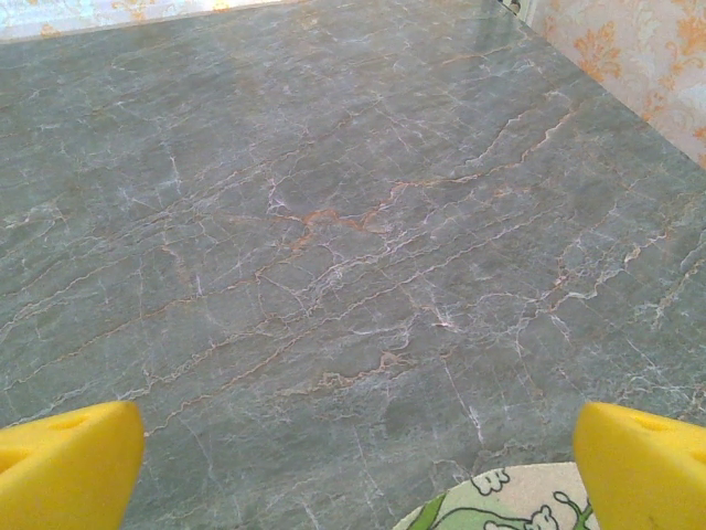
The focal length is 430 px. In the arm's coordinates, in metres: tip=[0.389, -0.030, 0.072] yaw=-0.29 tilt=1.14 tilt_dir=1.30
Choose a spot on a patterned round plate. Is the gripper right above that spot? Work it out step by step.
Patterned round plate: pixel (502, 504)
Spot straight below the gripper: (368, 485)
Offset right in the image: about 0.042 m
Offset up in the image: about -0.006 m
Image right, in the arm's axes = (cos(yaw), sin(yaw)) = (cos(-0.29), sin(-0.29)) = (0.958, -0.286)
Image up, in the arm's axes = (-sin(yaw), cos(yaw)) = (0.286, 0.958)
Move = offset right * image right + offset up * image up = 0.042 * (0.958, -0.286) + (-0.006) * (0.286, 0.958) = (0.039, -0.018) m
New position = tip + move = (0.389, -0.030) + (0.039, -0.018) = (0.428, -0.048) m
Length of the move = sqrt(0.039^2 + (-0.018)^2) = 0.043 m
Lined up (within 0.02 m)? 0.043 >= 0.02, so no
